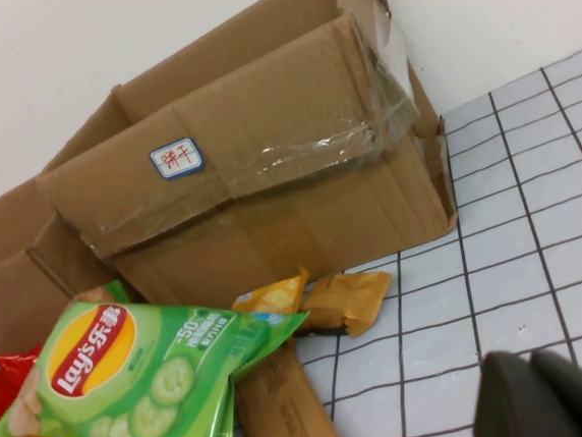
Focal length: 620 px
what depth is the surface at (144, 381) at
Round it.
37 cm

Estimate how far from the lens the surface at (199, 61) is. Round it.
57 cm

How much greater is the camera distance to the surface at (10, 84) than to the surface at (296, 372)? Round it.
21 cm

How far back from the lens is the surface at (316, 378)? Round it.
42 cm

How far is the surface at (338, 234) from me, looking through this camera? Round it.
47 cm

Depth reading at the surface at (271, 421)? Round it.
38 cm

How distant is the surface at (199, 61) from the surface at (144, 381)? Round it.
32 cm

